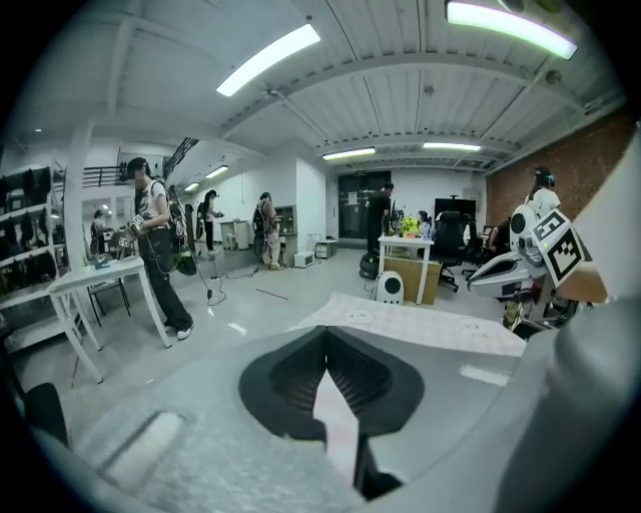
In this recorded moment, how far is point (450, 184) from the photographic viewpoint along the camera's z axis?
3.32m

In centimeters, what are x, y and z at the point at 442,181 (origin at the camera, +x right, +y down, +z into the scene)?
(342.0, -204.6, 339.9)

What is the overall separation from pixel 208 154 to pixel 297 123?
243.6cm

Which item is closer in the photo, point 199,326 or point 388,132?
point 199,326

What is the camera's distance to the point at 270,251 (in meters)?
2.81

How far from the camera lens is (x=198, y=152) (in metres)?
2.63

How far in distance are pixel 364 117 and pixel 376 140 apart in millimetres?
757

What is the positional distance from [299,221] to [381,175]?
291.7cm

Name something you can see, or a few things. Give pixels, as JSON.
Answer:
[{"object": "pink strip", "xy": [336, 422]}]

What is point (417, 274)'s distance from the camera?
1.57 meters

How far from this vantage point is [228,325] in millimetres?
1310

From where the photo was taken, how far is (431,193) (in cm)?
358.2

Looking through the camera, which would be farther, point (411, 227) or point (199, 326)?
point (411, 227)

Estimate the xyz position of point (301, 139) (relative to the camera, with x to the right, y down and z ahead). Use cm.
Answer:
(-45.1, -253.8, 288.6)

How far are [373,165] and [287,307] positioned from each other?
4300 millimetres

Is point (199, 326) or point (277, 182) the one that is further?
point (277, 182)

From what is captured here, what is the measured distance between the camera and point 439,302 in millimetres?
1609

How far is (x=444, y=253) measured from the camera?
190.7 centimetres
